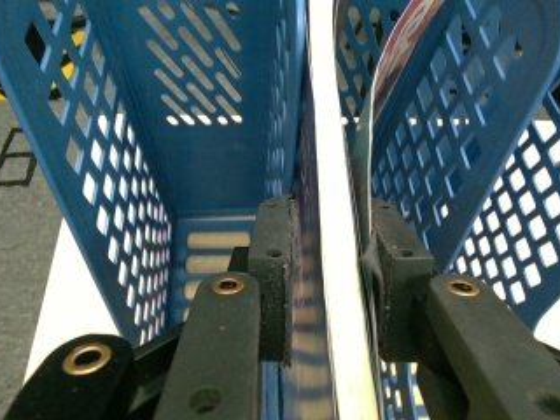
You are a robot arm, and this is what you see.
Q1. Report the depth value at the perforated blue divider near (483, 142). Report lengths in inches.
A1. 6.1 in

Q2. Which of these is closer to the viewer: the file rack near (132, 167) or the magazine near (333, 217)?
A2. The magazine

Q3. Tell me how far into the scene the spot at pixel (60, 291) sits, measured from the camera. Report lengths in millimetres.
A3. 333 mm

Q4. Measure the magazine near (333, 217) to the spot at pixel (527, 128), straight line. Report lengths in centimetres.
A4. 22.7 cm

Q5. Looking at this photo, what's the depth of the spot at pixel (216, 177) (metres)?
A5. 0.317 m

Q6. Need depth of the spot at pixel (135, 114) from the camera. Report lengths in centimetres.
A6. 23.3 cm

